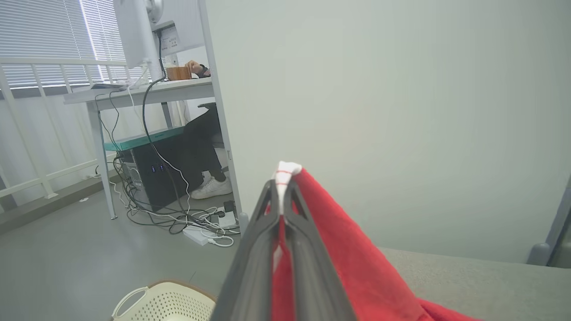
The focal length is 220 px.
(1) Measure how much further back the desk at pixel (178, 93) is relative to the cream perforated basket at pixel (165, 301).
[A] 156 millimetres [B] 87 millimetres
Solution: [A] 156 millimetres
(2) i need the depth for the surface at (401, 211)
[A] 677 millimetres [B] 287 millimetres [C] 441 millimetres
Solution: [A] 677 millimetres
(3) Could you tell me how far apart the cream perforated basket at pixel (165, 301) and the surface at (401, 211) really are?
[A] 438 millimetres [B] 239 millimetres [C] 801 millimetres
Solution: [C] 801 millimetres
